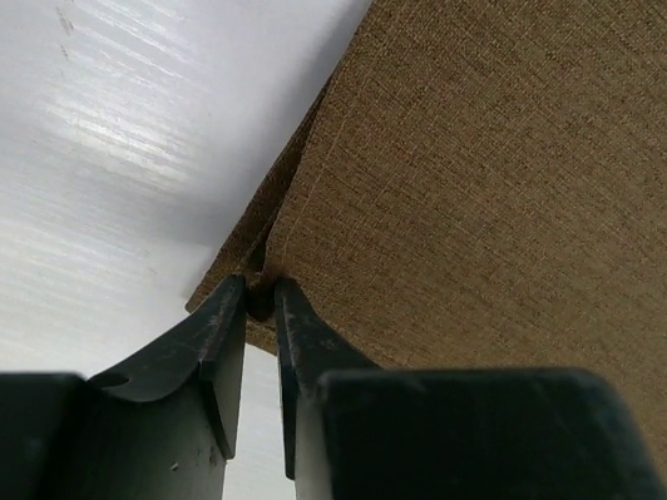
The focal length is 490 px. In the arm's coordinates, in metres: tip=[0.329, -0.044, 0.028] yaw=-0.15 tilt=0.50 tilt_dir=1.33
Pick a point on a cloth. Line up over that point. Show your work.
Cloth: pixel (467, 206)
Spot straight below the gripper: (259, 261)
Error right in the picture ≈ 0.070 m
Error up in the picture ≈ 0.017 m
Picture right, in the arm's axes = (cos(yaw), sin(yaw)) = (cos(-0.15), sin(-0.15)) = (0.989, -0.149)
Picture up, in the arm's axes = (-sin(yaw), cos(yaw)) = (0.149, 0.989)
Move = error right · picture right + error up · picture up = 0.070 · (0.989, -0.149) + 0.017 · (0.149, 0.989) = (0.072, 0.006) m
Target = tip + move = (0.329, -0.044) + (0.072, 0.006) = (0.401, -0.038) m
Length of the move = √(0.072² + 0.006²) = 0.072 m
Already lined up (within 0.02 m)? 0.072 ≥ 0.02, so no
